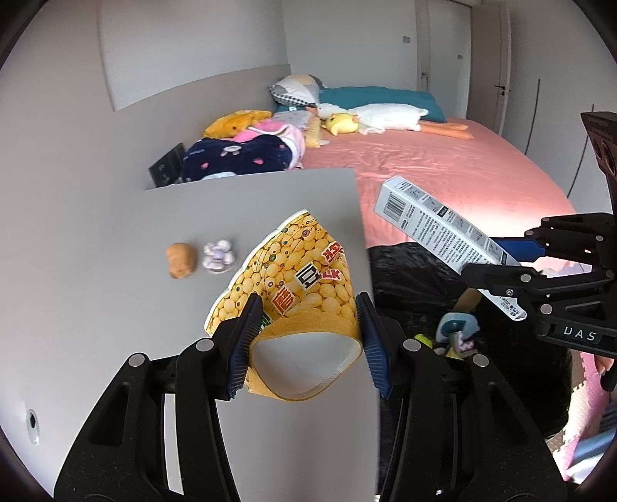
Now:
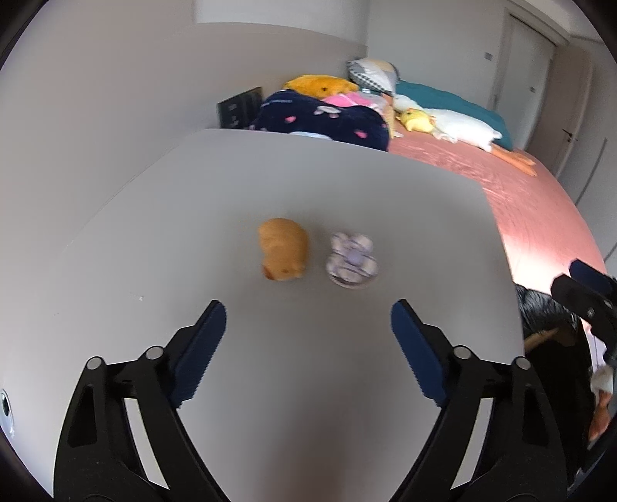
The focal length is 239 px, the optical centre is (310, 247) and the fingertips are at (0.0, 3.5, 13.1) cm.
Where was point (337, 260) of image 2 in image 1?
[209, 258]
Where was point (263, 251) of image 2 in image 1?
[169, 263]
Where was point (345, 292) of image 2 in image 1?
[215, 276]
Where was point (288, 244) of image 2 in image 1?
[179, 256]
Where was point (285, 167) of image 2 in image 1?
[191, 208]
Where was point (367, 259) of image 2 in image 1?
[226, 254]
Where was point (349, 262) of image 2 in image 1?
[216, 258]
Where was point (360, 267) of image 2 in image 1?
[223, 260]
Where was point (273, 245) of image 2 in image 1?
[172, 258]
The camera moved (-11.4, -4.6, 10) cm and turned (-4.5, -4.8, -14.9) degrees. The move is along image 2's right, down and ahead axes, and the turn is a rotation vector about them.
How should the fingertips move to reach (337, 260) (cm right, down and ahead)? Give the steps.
Same point in image 1: (209, 258)
Lens distortion: too large to triangulate
Estimated depth ≈ 17.0 cm
Right of the camera = (x - centre x) · depth / focal length = (337 - 310) · 17.0 / 239 = 1.9 cm
Down from the camera = (y - centre y) · depth / focal length = (260 - 247) · 17.0 / 239 = 0.9 cm
Offset = (right, down, depth) - fingertips = (1.9, 0.9, 17.0) - (0.0, 3.5, 13.1) = (1.9, -2.6, 3.9) cm
Is that point where the fingertips would close? no
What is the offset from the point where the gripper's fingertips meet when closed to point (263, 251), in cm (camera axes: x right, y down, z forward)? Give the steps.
Same point in image 1: (169, 263)
Lens distortion: too large to triangulate
Estimated depth ≈ 19.1 cm
Right of the camera = (x - centre x) · depth / focal length = (263 - 310) · 19.1 / 239 = -3.8 cm
Down from the camera = (y - centre y) · depth / focal length = (251 - 247) · 19.1 / 239 = 0.3 cm
Offset = (right, down, depth) - fingertips = (-3.8, 0.3, 19.1) - (0.0, 3.5, 13.1) = (-3.8, -3.2, 6.0) cm
Is that point where the fingertips would close? no
